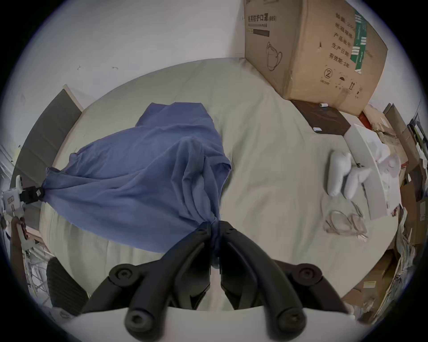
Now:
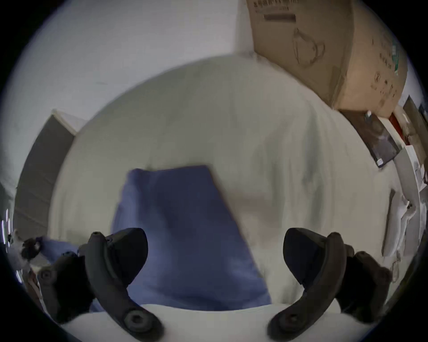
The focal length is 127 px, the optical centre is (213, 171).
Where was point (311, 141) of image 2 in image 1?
[251, 107]
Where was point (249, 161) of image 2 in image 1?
[215, 112]
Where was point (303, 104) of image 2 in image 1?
[257, 92]
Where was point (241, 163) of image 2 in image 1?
[211, 113]
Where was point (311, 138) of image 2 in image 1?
[252, 106]
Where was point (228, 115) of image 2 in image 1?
[210, 96]
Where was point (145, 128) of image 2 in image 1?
[161, 99]
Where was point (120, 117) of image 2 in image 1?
[138, 93]
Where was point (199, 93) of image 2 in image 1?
[197, 84]
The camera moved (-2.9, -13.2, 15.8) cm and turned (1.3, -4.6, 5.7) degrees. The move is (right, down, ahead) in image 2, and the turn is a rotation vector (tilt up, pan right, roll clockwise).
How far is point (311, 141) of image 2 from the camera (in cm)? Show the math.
Same point in image 1: (251, 107)
Lens distortion: too large to triangulate
Estimated depth: about 14.3 cm
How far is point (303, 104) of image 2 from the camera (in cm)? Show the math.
Same point in image 1: (257, 92)
Lens distortion: too large to triangulate
Estimated depth: about 18.3 cm
